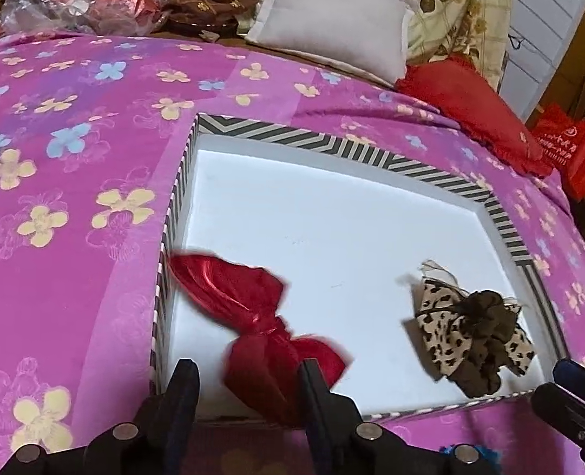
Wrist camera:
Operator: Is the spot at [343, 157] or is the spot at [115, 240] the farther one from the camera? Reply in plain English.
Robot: The spot at [343, 157], it's more distant.
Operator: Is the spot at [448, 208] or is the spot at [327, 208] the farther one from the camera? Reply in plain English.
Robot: The spot at [448, 208], it's more distant.
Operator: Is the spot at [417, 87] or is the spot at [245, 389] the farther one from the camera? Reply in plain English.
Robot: The spot at [417, 87], it's more distant.
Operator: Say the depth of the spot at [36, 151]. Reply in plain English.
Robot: 210 millimeters or so.
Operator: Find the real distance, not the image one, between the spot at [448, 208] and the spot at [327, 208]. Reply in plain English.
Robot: ~161 millimeters
